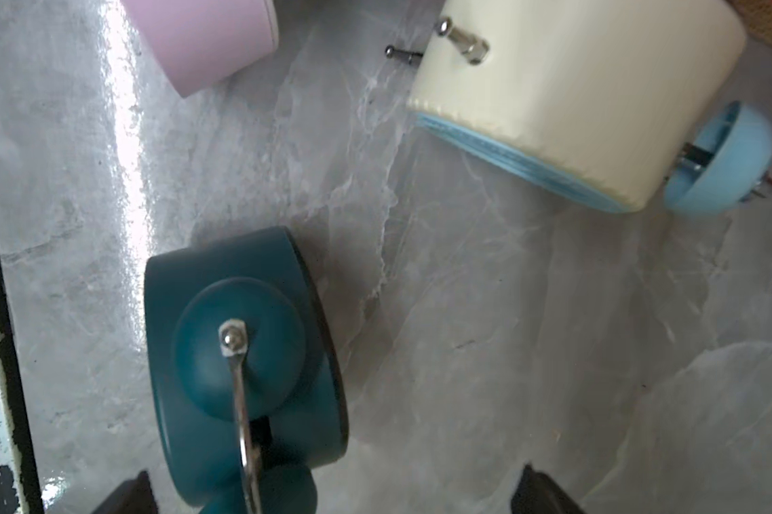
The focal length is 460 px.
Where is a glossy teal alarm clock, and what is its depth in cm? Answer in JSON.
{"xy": [247, 386], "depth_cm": 11.7}
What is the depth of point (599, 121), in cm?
11.8
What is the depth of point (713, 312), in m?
0.220
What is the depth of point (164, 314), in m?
0.138
